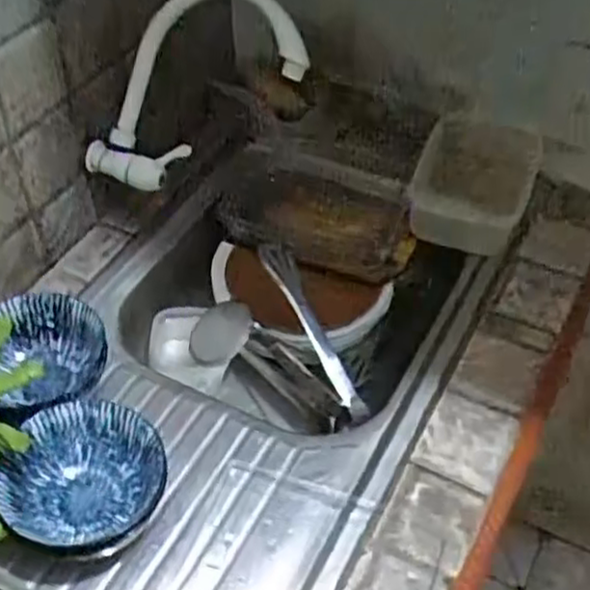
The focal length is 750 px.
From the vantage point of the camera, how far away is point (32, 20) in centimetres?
82.7

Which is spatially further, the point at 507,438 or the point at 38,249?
the point at 38,249

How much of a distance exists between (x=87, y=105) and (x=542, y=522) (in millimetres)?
1192

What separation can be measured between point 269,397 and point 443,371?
0.243m

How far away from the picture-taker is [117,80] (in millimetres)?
936

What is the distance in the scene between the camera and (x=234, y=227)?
1.011m

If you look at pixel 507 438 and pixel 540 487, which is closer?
pixel 507 438

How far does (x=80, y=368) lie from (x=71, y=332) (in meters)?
0.042

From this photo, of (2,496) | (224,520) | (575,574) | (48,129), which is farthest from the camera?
(575,574)

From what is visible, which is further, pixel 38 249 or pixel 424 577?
pixel 38 249

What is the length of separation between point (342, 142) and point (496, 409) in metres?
0.430

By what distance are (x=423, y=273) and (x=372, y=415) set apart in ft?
0.816

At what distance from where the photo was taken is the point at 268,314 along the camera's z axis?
3.468ft

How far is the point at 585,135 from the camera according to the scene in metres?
1.055

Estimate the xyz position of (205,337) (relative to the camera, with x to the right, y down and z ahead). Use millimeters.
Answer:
(-112, 54, 934)

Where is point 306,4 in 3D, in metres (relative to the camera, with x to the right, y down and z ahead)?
(0.011, -0.303, 0.808)

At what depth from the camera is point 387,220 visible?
3.091 ft

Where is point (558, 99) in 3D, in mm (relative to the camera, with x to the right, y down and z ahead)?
(308, -227, 921)

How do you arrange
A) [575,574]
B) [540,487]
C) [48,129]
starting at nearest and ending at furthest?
[48,129]
[540,487]
[575,574]

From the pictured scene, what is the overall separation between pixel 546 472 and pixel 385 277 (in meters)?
0.559

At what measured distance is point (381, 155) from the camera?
3.394 ft

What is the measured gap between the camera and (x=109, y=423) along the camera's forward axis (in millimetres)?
703

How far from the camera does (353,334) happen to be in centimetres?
92.3
